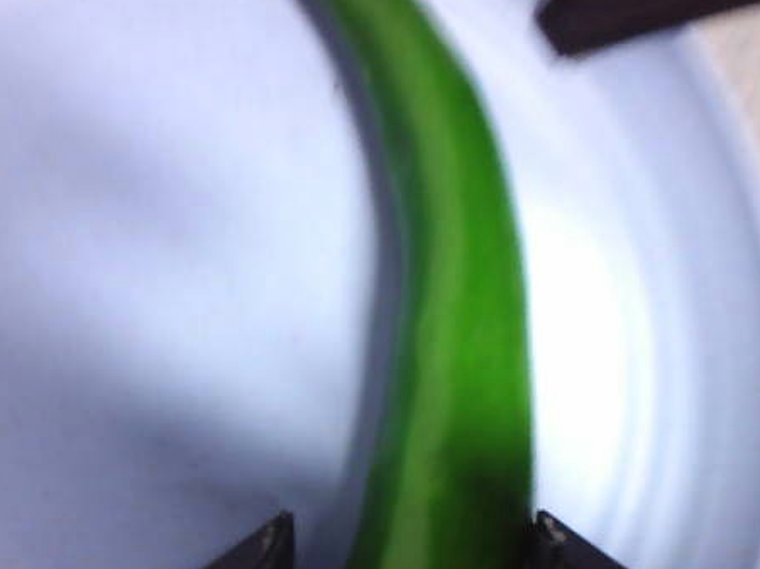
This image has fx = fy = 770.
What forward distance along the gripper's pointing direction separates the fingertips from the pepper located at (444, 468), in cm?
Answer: About 1.5 centimetres, forward only.
